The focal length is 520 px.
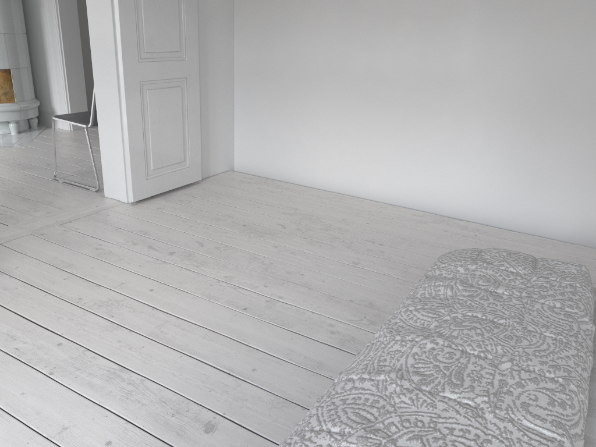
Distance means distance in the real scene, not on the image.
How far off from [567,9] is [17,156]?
165 inches

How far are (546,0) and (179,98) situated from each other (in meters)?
2.29

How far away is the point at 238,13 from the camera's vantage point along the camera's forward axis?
151 inches

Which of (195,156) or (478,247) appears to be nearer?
(478,247)

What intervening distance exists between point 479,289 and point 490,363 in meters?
0.30

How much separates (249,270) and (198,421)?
3.39 ft

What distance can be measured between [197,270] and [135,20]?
5.21 feet

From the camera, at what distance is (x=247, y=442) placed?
1.50 m

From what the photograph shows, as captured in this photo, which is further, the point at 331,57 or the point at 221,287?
the point at 331,57

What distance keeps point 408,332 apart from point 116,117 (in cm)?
271

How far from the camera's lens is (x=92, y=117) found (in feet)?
11.3

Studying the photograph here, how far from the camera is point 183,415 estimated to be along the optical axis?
1587 millimetres

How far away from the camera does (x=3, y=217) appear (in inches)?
120

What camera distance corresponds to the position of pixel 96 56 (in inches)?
123

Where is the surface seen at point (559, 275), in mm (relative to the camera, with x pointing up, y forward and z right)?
(-130, 1246, 630)

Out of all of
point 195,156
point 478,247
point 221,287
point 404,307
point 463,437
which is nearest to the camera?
point 463,437

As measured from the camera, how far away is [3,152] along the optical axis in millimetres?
4450

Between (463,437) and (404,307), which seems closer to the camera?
(463,437)

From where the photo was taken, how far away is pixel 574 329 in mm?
1020

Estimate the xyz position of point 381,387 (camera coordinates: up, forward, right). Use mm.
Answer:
(-267, 828, 134)

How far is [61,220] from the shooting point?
3.04 metres

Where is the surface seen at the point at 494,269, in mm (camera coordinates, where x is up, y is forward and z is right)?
(-118, 1263, 481)

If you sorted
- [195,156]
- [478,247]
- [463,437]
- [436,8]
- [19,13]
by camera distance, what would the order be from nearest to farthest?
1. [463,437]
2. [478,247]
3. [436,8]
4. [195,156]
5. [19,13]
